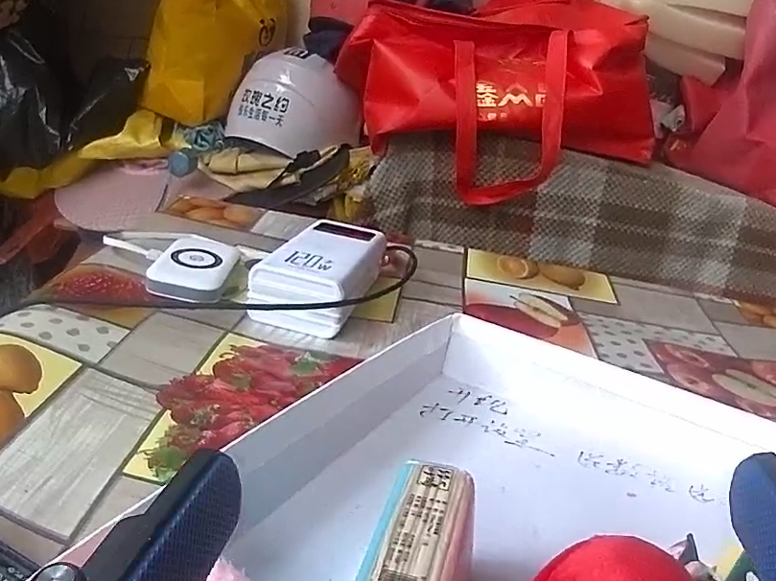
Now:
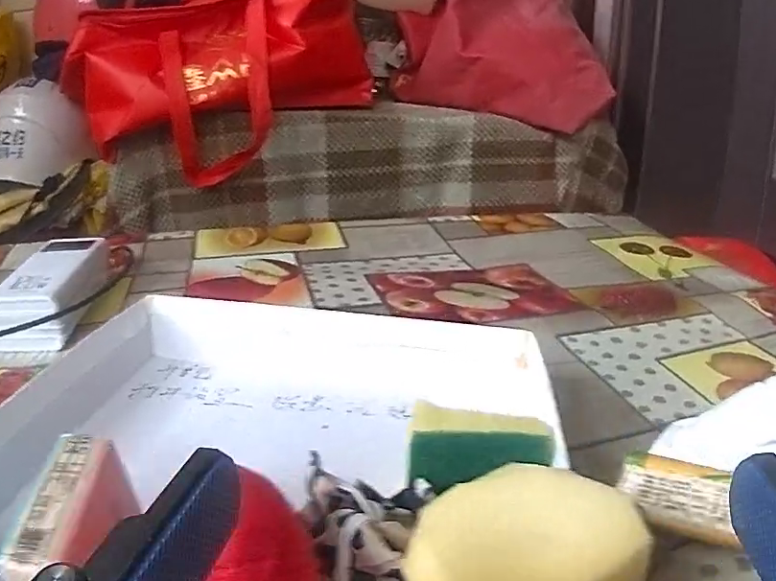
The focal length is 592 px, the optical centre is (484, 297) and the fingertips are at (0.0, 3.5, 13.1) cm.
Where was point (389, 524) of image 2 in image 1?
out of view
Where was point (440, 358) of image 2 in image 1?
[740, 447]
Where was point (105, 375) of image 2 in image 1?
[400, 385]
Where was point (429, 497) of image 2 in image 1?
out of view
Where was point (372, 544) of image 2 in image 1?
out of view
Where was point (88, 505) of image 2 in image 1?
[457, 554]
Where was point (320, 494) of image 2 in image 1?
[694, 577]
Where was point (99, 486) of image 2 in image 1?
[463, 532]
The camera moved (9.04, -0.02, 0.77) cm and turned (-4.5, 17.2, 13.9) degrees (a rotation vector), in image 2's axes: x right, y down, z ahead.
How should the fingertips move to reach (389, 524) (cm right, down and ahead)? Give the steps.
Match in image 1: out of view, so can't triangulate
Depth ≈ 18.3 cm
Right of the camera ≈ -3.1 cm
Down from the camera ≈ 7.5 cm
Offset = (right, down, depth) - fingertips = (-3.1, 7.5, 18.3) - (0.0, 3.5, 13.1) = (-3.1, 4.0, 5.2) cm
Between the fingers? no
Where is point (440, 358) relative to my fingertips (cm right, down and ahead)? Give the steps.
Match in image 1: (740, 447)
Lens distortion: too large to triangulate
Depth ≈ 34.1 cm
Right of the camera = (x - centre x) × depth / focal length = (440 - 484) × 34.1 / 592 = -2.5 cm
Down from the camera = (y - centre y) × depth / focal length = (358 - 297) × 34.1 / 592 = 3.5 cm
Offset = (right, down, depth) - fingertips = (-2.5, 3.5, 34.1) - (0.0, 3.5, 13.1) = (-2.5, 0.0, 21.0) cm
Between the fingers? no
